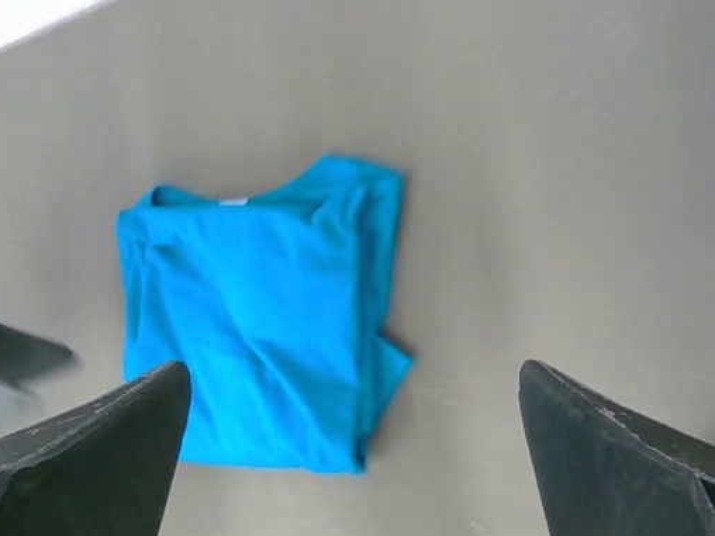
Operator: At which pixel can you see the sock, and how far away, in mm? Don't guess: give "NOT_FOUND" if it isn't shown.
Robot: NOT_FOUND
Operator: Find the blue t-shirt and give the pixel. Don't guess: give "NOT_FOUND" if it isn't shown.
Robot: (262, 328)
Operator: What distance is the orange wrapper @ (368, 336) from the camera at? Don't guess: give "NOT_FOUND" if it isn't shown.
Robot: NOT_FOUND
Operator: What distance is pixel (140, 483) from the camera at?
Robot: About 113 millimeters.
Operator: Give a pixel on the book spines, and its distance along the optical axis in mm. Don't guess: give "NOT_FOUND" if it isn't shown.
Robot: NOT_FOUND
